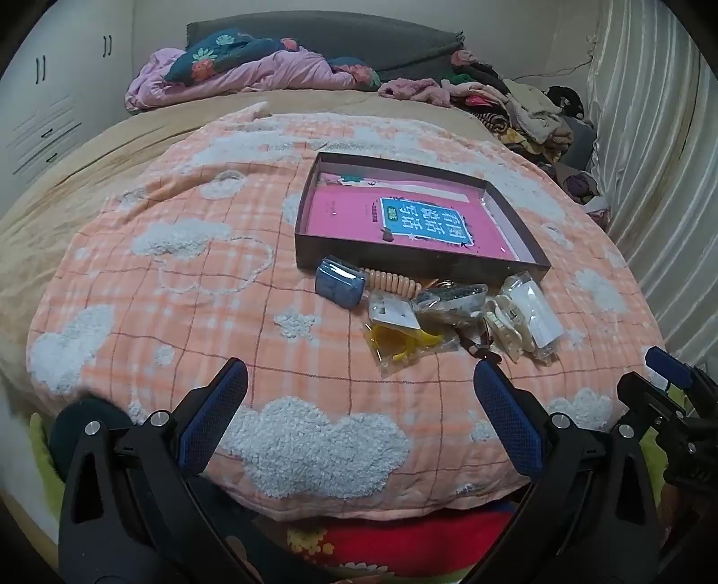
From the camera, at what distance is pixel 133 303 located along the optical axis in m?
0.210

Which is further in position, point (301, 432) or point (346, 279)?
point (346, 279)

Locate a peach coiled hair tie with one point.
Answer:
[391, 283]

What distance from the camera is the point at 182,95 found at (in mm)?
976

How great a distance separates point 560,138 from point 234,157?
1962 mm

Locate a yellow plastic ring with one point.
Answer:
(407,343)

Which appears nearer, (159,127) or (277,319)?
(277,319)

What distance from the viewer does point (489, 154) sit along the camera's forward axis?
0.697 meters

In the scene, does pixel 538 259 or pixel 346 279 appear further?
pixel 538 259

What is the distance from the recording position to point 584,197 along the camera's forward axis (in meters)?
1.162

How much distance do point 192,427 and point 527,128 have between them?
2015mm

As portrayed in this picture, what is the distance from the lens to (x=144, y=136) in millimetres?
604

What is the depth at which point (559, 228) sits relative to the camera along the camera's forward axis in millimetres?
439

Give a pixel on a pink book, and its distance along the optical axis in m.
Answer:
(359, 216), 0.344 m

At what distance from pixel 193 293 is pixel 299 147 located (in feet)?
1.286

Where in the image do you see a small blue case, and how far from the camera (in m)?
(339, 283), 0.237 m

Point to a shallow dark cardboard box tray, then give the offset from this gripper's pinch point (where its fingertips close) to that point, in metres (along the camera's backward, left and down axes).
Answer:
[404, 259], offset (-0.137, -0.045, -0.060)

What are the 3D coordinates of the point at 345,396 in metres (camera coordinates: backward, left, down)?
(-0.201, 0.010, 0.085)

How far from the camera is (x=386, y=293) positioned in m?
0.259

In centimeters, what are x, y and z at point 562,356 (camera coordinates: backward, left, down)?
(-24.2, -23.1, 7.9)

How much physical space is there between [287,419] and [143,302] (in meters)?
0.183

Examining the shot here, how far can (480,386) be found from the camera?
0.336 ft
